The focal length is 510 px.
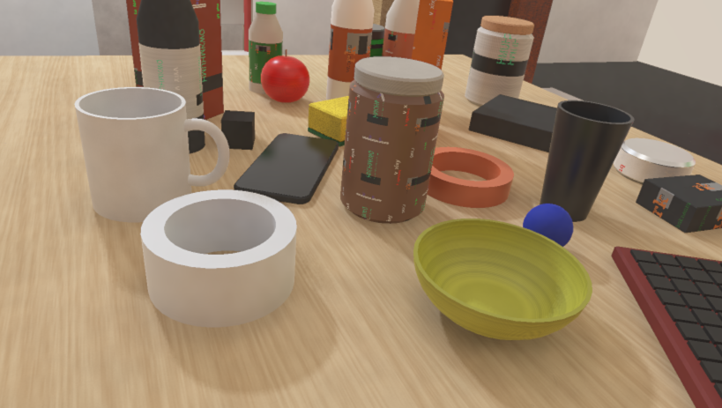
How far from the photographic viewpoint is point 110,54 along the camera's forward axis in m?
2.120

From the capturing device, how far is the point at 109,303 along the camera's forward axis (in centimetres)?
35.0

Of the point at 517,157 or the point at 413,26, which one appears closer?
the point at 517,157

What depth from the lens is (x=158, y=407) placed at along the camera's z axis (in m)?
0.281

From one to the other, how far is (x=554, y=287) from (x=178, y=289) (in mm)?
268

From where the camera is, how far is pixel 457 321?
0.335 m

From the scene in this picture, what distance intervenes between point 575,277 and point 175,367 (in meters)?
0.278

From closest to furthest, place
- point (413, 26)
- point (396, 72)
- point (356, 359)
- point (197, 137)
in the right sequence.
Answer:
point (356, 359), point (396, 72), point (197, 137), point (413, 26)

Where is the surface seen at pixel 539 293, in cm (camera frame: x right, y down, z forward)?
(13.6, 6.8, 39.1)

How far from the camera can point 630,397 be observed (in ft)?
1.049

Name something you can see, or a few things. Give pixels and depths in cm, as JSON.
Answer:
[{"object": "can", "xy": [651, 160], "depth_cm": 60.4}, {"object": "phone", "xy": [289, 168], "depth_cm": 54.6}, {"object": "bowl", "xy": [500, 278], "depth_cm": 41.0}, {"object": "ball", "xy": [550, 223], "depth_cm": 43.8}]

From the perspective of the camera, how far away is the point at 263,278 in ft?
1.106

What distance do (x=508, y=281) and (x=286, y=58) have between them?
47.9cm

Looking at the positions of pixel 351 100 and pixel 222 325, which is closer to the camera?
pixel 222 325

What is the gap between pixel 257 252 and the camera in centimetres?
33.6

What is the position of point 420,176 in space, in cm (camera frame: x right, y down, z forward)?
(5.4, -2.5, 46.3)

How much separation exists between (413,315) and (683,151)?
0.474 metres

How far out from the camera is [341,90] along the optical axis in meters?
0.754
